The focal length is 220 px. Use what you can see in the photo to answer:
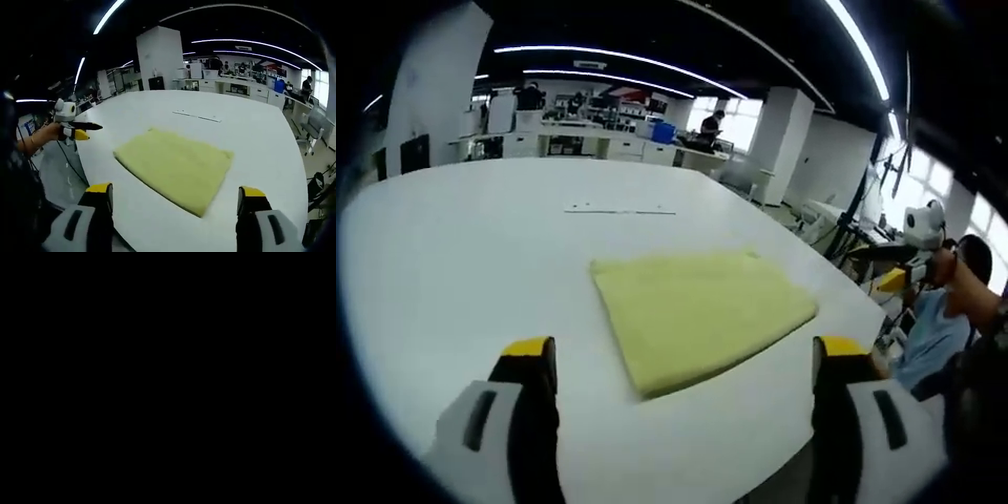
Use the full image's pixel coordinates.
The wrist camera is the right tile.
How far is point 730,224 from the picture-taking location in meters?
0.641

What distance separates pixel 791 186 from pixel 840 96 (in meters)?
2.499

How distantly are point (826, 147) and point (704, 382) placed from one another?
533.6 cm

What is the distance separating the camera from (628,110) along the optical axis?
4718 mm

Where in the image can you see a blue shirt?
[930, 336]

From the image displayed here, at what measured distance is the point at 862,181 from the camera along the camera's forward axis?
655 mm

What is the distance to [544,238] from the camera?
1.150ft

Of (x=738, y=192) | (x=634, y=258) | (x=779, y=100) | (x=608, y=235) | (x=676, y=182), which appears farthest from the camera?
(x=779, y=100)

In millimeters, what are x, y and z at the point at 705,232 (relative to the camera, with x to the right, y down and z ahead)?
(55, -38, 544)

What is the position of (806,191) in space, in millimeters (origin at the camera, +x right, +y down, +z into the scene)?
(2813, -1271, 4346)

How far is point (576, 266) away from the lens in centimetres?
31.8

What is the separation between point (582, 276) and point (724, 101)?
6.663 m

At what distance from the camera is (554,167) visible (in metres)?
0.716

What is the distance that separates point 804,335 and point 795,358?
6.2 centimetres

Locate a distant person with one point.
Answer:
(710, 123)

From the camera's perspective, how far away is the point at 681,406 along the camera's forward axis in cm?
18.1

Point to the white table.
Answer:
(473,261)

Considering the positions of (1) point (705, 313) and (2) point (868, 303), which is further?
(2) point (868, 303)

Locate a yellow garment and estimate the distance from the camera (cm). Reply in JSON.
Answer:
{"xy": [704, 313], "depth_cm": 30.3}

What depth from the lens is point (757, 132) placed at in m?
4.047

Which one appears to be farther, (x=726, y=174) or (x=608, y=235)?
(x=726, y=174)
